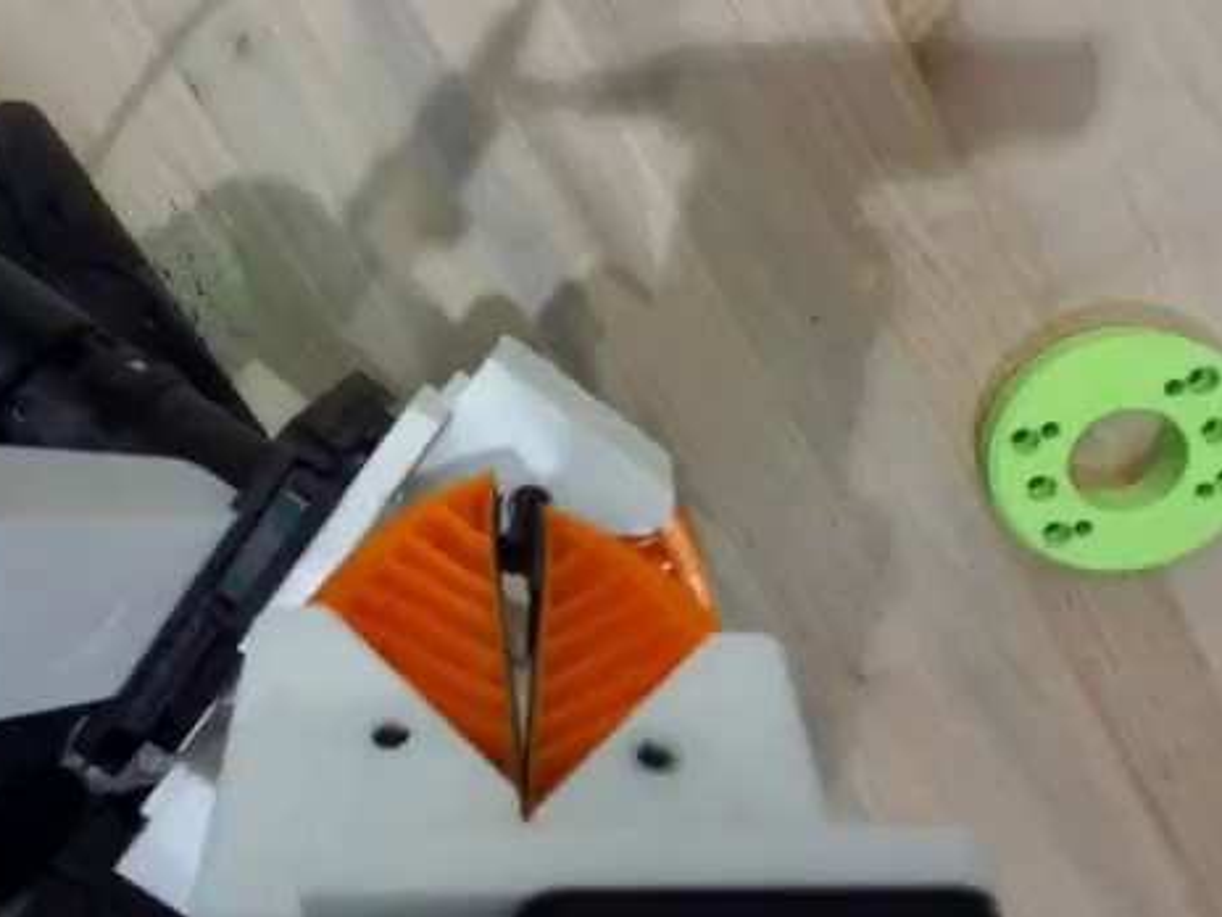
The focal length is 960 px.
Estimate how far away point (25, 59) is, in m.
0.382
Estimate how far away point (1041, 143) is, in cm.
32.8
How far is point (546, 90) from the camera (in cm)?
35.0
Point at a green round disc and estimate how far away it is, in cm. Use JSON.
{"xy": [1123, 523], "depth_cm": 34.4}
